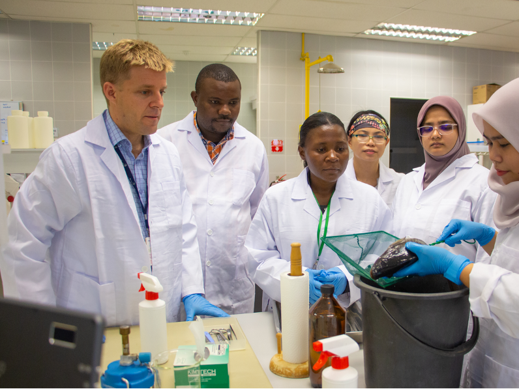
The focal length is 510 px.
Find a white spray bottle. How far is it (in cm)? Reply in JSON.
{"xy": [152, 317], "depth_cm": 137.1}
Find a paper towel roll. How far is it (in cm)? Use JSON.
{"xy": [295, 318], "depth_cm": 133.6}
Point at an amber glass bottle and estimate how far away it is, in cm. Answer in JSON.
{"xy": [324, 326], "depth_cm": 131.0}
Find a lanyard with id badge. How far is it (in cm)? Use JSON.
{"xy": [139, 198], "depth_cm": 174.8}
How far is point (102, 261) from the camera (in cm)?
163.8
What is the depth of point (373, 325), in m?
1.23
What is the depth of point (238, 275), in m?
2.34
